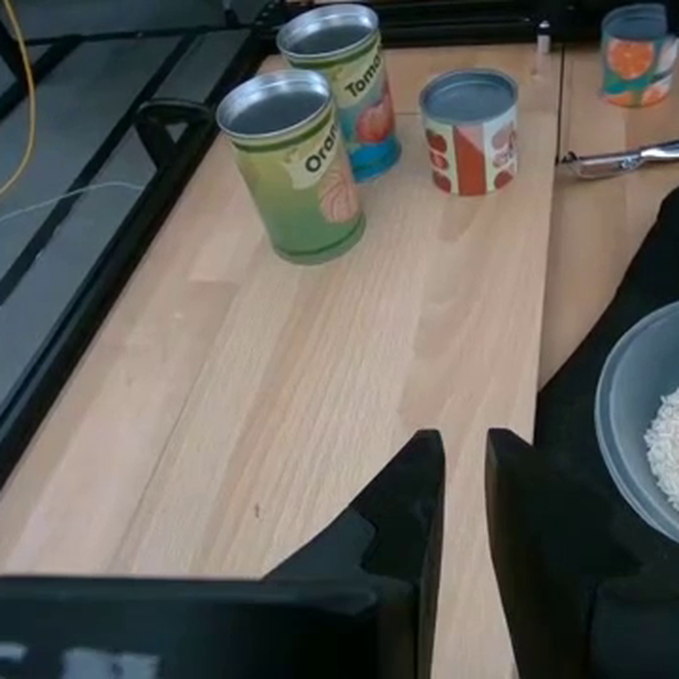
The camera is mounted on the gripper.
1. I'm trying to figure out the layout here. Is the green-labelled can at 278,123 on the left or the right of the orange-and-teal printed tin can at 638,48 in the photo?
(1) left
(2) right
(1) left
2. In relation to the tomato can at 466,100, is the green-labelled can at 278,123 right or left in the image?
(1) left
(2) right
(1) left
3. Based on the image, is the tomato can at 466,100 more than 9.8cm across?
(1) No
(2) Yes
(1) No
